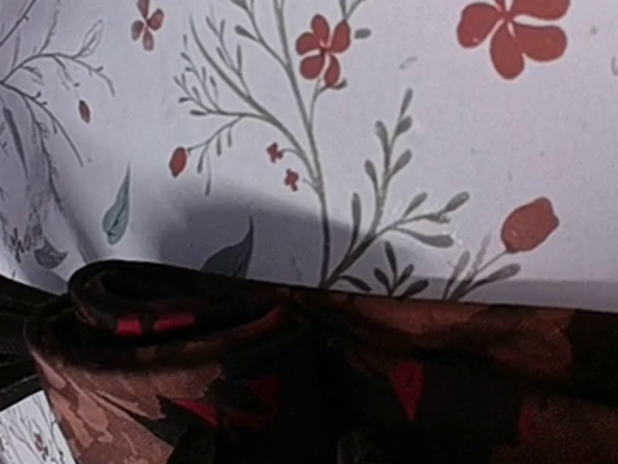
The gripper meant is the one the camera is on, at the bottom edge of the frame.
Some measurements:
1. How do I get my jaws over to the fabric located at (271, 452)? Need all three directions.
left by 0.001 m / up by 0.006 m / back by 0.005 m
